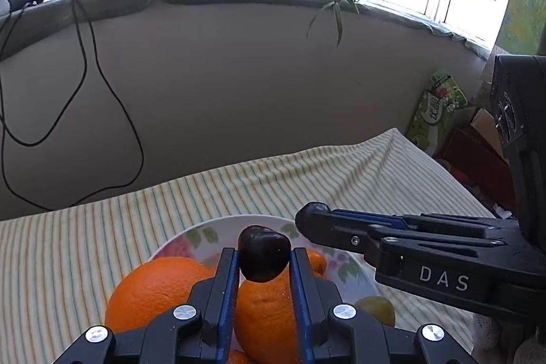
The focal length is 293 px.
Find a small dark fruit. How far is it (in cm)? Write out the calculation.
Location: (263, 252)
Edge pixels: (264, 226), (264, 282)
Apparent size = 282 - 226 = 56 px
Actual size ~ 2.4 cm
Depth = focal length * actual size / apparent size = 293 * 2.4 / 56 = 12.6 cm
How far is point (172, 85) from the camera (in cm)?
43.1
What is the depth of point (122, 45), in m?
0.350
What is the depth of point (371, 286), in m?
0.201
